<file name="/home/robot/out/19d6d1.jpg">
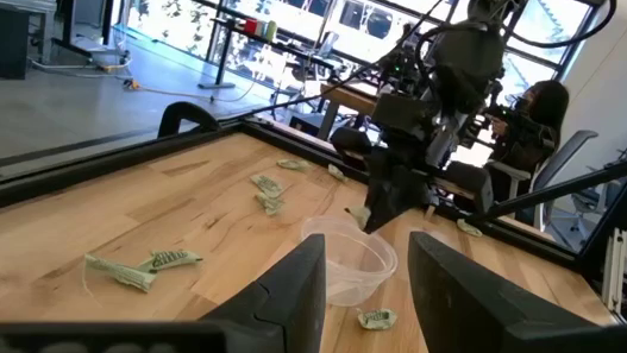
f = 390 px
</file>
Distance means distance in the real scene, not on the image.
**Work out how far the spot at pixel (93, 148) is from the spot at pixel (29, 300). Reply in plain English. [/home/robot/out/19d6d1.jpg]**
Estimated: 2.56 meters.

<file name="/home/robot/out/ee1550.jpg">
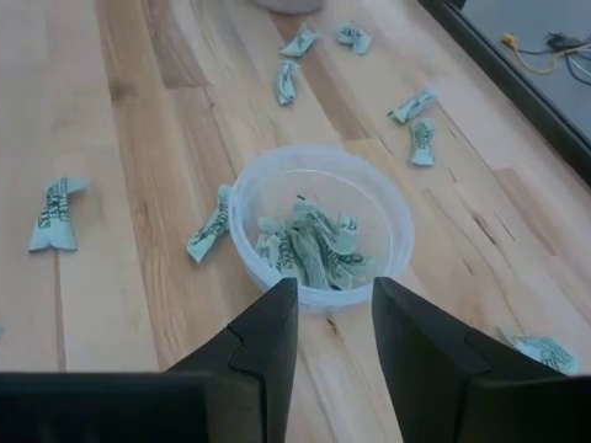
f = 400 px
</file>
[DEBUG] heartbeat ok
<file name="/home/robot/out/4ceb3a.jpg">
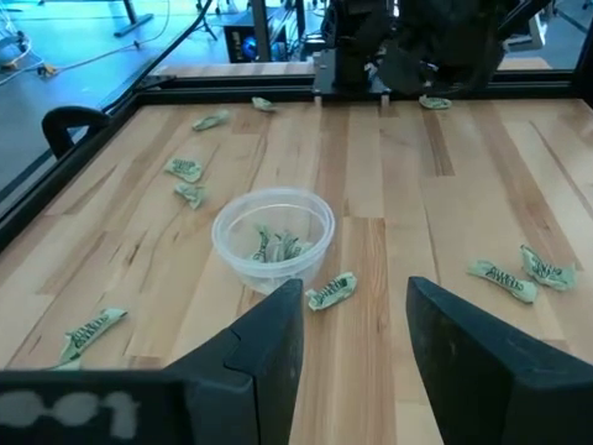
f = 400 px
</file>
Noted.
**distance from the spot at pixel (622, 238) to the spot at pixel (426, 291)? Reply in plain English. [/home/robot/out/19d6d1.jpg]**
They're about 0.79 meters apart.

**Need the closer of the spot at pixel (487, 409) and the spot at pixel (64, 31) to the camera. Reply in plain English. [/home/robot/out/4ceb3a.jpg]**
The spot at pixel (487, 409) is closer to the camera.

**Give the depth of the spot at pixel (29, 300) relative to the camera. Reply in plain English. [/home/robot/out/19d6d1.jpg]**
Approximately 0.28 meters.

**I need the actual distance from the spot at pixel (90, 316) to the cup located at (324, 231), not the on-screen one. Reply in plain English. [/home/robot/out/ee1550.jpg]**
Roughly 0.14 meters in a straight line.

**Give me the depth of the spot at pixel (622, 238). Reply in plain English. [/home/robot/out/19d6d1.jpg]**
Depth: 0.66 meters.

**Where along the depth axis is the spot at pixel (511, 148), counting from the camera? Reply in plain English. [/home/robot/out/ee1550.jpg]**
Estimated at 0.38 meters.

